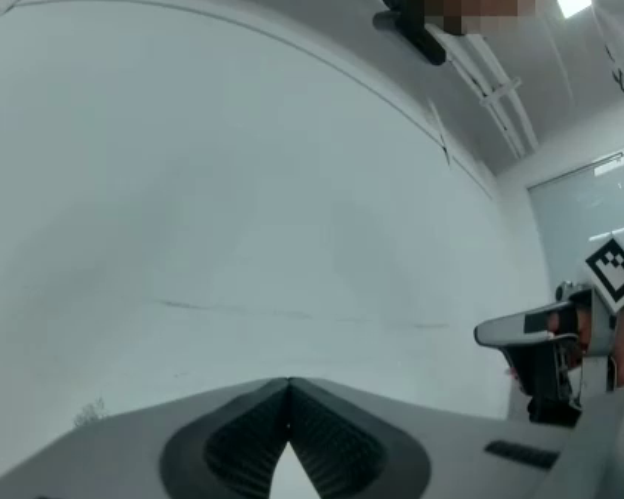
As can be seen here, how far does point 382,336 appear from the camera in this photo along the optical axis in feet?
1.901

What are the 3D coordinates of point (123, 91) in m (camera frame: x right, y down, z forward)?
(-0.433, -0.396, 0.368)

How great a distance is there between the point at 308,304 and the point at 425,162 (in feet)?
3.149

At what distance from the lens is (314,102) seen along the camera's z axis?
69.7cm

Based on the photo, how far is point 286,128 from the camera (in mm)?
594

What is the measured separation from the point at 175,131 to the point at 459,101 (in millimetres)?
2525

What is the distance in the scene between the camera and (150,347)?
0.973 ft

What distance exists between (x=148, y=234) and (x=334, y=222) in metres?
0.433

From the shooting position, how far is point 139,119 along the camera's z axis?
379 millimetres

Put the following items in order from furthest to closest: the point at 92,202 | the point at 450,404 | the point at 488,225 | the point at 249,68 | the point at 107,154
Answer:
the point at 488,225 > the point at 450,404 > the point at 249,68 > the point at 107,154 > the point at 92,202

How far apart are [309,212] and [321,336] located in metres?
0.299

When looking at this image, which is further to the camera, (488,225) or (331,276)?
(488,225)

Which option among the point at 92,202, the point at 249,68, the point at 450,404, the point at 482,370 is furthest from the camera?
the point at 482,370

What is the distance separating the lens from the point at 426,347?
681mm

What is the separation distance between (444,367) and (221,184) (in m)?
0.942

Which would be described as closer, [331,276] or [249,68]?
[331,276]

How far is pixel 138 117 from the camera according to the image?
37.8 centimetres

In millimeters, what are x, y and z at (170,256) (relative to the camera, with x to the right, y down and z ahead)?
(-255, 10, 357)

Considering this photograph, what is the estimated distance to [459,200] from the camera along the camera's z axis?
116.6 centimetres

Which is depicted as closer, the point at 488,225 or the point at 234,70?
the point at 234,70

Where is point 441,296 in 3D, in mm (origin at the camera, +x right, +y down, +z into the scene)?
(501, 173, 799)

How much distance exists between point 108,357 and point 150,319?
0.100 m

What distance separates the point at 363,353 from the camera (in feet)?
1.741
